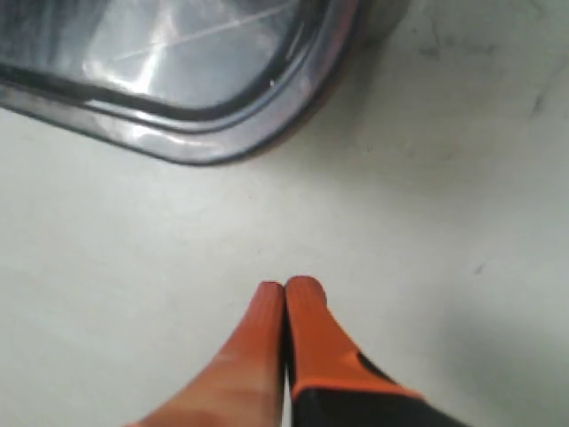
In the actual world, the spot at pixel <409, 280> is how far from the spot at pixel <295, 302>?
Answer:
About 7.0 cm.
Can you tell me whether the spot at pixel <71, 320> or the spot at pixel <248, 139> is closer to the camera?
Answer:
It's the spot at pixel <248, 139>.
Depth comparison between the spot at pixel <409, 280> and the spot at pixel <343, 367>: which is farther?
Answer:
My answer is the spot at pixel <409, 280>.
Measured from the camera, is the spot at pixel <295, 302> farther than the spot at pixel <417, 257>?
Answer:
nope
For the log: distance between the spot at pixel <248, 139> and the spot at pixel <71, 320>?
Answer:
That's roughly 18.8 cm.
